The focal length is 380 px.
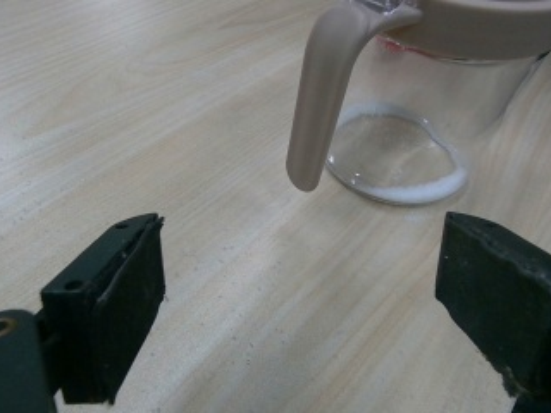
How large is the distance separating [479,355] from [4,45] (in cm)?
31.4

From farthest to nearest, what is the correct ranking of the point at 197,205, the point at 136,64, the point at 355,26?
1. the point at 136,64
2. the point at 197,205
3. the point at 355,26

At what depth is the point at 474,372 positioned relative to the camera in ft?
0.431

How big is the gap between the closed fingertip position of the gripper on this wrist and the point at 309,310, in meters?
0.044

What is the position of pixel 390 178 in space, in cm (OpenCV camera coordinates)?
(5.5, -1.4, 18.1)

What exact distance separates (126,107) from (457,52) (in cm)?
16.9

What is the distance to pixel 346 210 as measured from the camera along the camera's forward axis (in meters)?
0.176

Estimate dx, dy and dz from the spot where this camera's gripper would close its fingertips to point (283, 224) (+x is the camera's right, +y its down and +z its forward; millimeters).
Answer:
(-5, 1, 54)

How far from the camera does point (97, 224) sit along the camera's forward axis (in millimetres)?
159

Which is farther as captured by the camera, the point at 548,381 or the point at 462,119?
the point at 462,119

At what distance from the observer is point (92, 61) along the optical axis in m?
0.236

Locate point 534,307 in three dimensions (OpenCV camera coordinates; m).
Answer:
(0.046, 0.018, 0.066)

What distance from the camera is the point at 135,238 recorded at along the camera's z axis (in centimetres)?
8.2

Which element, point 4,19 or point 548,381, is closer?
point 548,381

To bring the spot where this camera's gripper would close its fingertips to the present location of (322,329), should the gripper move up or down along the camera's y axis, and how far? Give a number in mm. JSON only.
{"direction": "down", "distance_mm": 38}

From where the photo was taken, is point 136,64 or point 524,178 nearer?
point 524,178

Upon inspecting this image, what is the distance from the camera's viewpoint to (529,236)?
0.173 metres

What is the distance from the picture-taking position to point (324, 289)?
149 mm

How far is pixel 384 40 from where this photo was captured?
130mm

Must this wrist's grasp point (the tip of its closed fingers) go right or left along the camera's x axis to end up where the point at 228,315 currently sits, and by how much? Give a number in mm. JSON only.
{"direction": "left", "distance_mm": 26}

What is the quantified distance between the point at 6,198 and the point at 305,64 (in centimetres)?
14.3

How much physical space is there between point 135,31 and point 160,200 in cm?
15.9

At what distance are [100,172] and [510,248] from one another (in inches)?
6.62

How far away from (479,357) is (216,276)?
0.336ft

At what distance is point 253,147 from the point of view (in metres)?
0.197

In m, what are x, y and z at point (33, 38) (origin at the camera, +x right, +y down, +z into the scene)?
(-0.162, -0.112, 0.247)

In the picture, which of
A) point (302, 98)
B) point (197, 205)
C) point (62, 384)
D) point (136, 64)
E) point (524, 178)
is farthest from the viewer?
point (136, 64)
